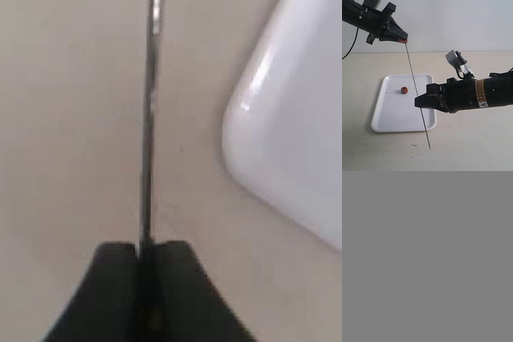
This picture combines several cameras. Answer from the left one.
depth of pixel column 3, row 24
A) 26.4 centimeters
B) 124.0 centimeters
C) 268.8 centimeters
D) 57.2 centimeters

D)

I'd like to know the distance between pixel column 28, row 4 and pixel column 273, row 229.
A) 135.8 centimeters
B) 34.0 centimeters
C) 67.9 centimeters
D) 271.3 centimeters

B)

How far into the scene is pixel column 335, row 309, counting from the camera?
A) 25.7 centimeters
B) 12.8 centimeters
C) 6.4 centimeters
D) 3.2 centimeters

A)

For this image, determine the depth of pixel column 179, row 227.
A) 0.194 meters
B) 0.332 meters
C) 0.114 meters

B)

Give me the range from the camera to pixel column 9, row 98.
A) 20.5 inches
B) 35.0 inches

A)

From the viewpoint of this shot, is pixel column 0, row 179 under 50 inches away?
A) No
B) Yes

B)

